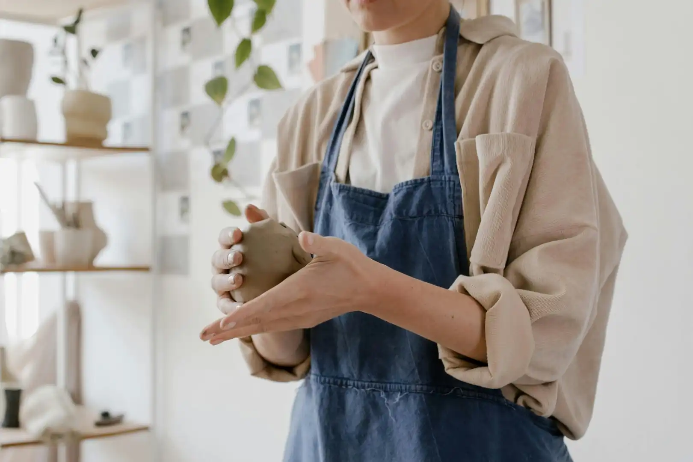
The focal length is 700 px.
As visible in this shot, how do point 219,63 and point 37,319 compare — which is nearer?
point 219,63

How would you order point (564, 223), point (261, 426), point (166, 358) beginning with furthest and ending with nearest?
point (166, 358)
point (261, 426)
point (564, 223)

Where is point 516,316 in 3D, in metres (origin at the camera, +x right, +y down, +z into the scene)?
(0.18, 0.09, 0.73)

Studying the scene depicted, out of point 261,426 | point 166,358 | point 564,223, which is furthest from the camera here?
point 166,358

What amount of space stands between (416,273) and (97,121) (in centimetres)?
183

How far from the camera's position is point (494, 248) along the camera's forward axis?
0.78m

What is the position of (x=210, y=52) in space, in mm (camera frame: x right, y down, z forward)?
(-460, -603, 2350)

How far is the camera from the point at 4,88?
2.30 meters

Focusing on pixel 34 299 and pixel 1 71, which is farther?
pixel 34 299

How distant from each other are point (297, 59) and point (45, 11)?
1.22 meters

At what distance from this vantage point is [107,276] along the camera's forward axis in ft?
9.07

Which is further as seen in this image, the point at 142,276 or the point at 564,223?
the point at 142,276

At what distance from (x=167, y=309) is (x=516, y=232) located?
1949 mm

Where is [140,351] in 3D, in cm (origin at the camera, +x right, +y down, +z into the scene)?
(-78, 45, 262)

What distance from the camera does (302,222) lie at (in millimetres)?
995

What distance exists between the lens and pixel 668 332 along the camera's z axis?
112 cm

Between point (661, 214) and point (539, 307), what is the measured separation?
0.51 m

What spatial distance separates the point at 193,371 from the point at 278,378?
1.48m

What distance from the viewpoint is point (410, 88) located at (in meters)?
0.94

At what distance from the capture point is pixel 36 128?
7.58 ft

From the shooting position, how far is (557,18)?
1312mm

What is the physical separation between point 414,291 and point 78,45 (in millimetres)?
2102

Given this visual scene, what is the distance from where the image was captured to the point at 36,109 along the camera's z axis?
92.3 inches
